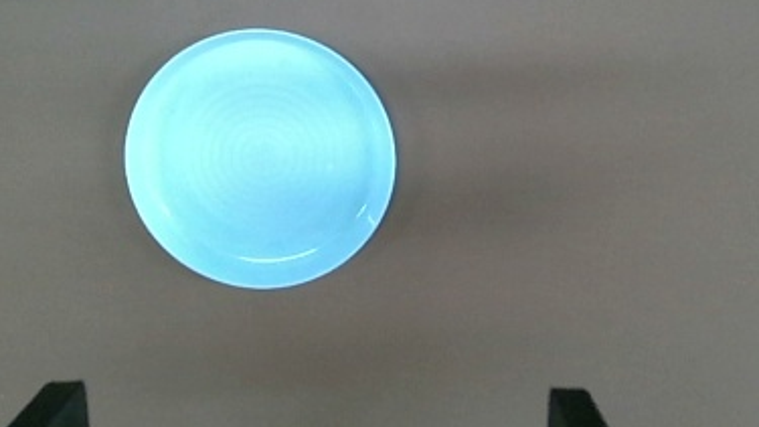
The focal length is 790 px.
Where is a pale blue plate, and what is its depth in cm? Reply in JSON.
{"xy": [258, 138], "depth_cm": 55.1}
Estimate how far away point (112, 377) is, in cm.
58.9
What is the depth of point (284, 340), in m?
0.59
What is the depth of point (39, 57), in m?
0.54
